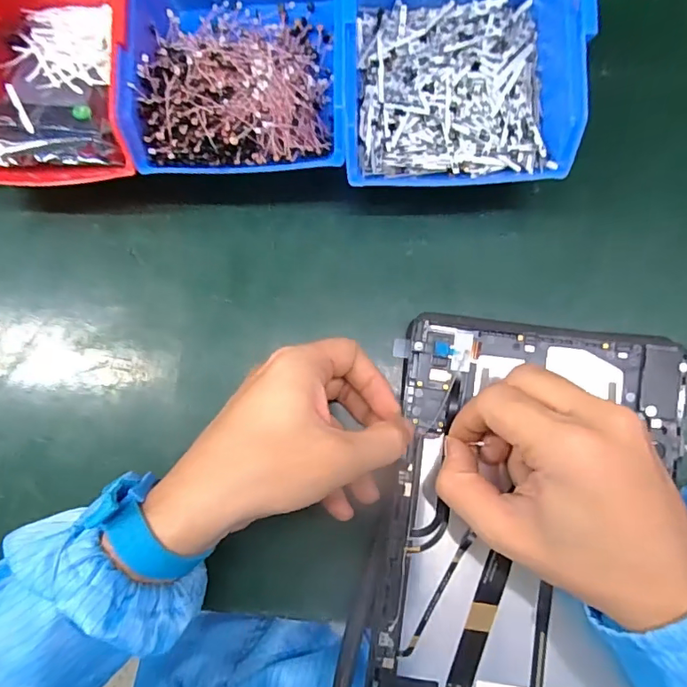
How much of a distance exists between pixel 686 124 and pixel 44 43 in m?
0.40

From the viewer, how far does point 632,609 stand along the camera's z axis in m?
0.21

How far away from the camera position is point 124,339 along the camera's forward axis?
0.33 m

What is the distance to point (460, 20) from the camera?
0.34 metres

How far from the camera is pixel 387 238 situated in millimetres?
342

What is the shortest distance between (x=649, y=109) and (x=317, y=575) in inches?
14.11

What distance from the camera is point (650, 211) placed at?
33.3 cm

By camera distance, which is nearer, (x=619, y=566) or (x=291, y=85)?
(x=619, y=566)

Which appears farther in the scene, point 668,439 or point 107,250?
point 107,250

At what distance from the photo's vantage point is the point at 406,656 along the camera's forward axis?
0.881 ft

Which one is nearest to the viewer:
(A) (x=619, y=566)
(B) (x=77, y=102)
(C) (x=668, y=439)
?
(A) (x=619, y=566)

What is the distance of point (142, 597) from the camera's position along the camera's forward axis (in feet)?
0.72

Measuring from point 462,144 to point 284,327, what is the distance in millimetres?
152

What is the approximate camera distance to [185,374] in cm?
33.1

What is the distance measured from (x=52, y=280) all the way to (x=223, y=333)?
0.391 feet

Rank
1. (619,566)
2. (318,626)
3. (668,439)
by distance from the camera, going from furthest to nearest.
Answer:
(318,626), (668,439), (619,566)

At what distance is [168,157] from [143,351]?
0.12 metres

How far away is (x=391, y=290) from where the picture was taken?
0.34 metres

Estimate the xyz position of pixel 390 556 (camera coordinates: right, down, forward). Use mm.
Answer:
(26, 121, 277)

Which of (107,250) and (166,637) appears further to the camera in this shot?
(107,250)

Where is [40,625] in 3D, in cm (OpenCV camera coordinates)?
(-13.8, 12.8, 21.6)

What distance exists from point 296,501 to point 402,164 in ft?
0.69

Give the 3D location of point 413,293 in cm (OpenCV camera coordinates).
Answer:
(4.3, -2.9, 33.3)
